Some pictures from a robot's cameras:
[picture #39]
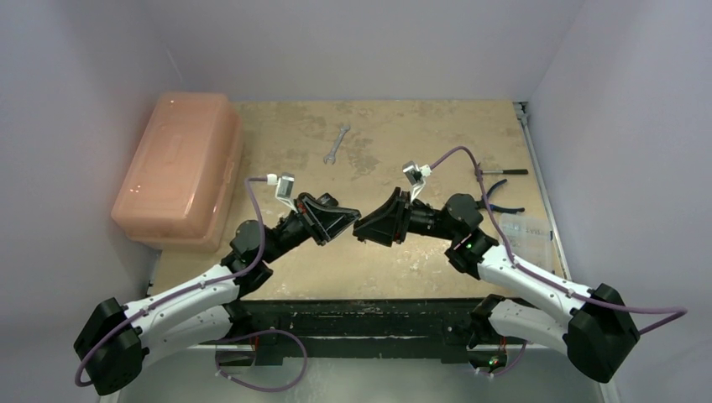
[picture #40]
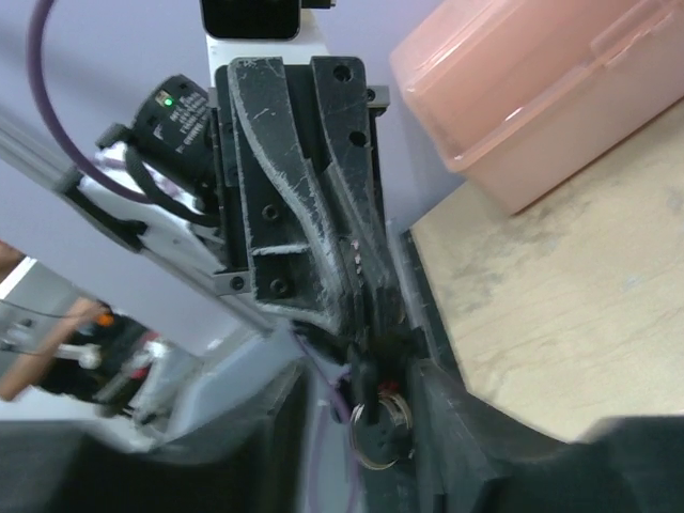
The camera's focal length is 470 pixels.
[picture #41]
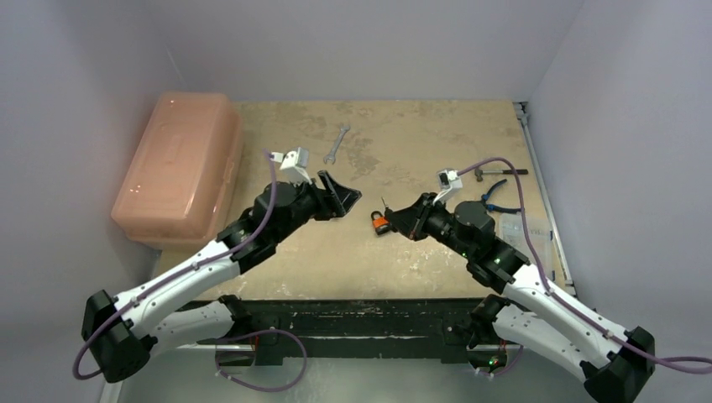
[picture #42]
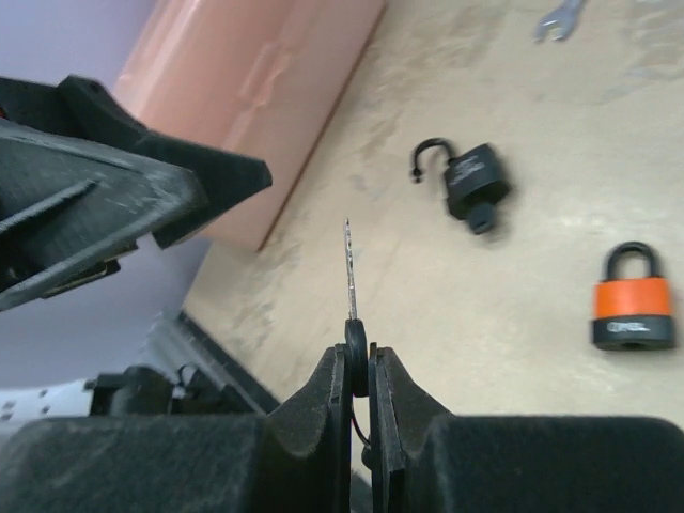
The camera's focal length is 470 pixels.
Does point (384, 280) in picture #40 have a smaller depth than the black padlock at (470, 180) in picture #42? yes
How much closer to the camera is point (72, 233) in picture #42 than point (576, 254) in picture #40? 0.28m
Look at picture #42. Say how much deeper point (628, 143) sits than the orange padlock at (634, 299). 0.06m
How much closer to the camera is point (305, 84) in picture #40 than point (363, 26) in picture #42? 0.43m
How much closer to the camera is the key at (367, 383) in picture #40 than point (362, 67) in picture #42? 0.49m
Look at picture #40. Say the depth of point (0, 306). 1.06m
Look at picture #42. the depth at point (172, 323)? 0.75m
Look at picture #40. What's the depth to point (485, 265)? 0.55m
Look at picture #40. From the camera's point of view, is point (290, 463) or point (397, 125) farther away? point (397, 125)
